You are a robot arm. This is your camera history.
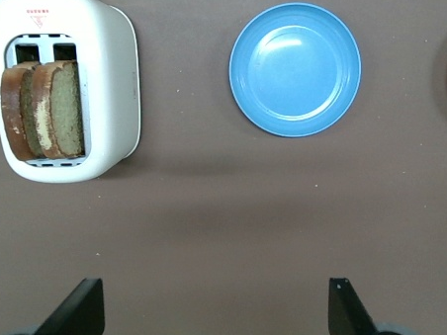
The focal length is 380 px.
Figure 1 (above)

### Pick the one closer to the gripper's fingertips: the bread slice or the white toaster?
the bread slice

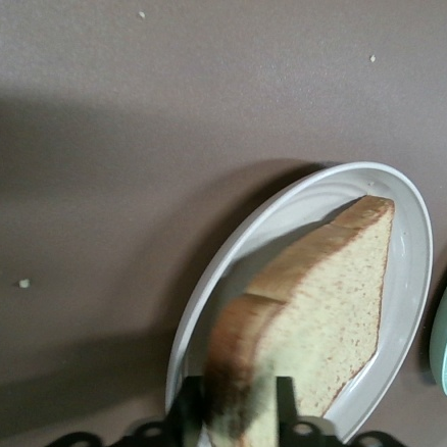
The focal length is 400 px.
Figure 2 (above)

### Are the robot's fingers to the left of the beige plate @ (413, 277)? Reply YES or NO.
YES

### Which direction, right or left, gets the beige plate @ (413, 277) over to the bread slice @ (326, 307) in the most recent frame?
left

